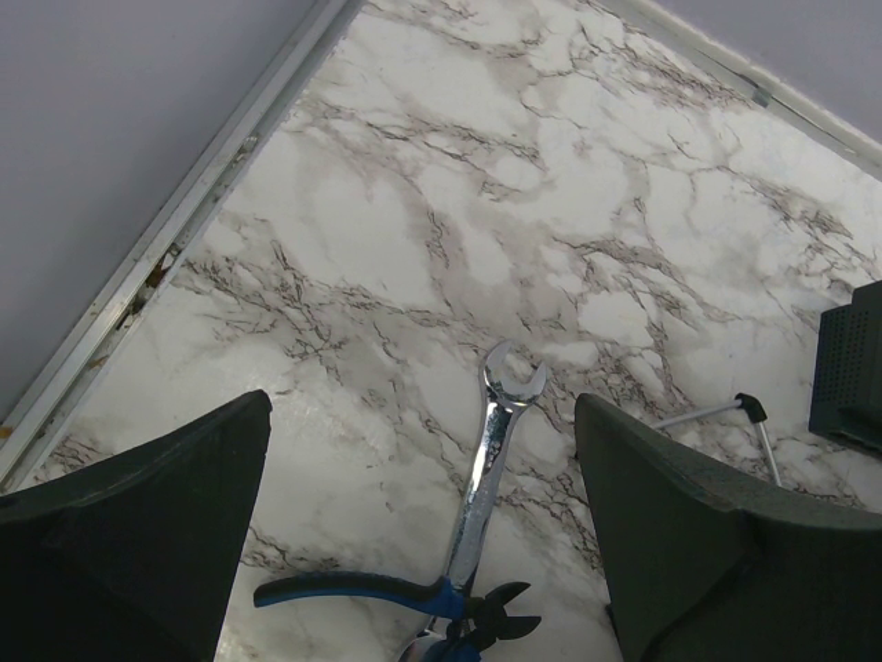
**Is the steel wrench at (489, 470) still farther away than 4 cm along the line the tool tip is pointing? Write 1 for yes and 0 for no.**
1

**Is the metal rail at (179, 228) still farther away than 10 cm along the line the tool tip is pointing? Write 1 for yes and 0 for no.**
1

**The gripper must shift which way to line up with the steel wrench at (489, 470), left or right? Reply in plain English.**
Right, as far as I can tell.

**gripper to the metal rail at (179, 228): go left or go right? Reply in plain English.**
left

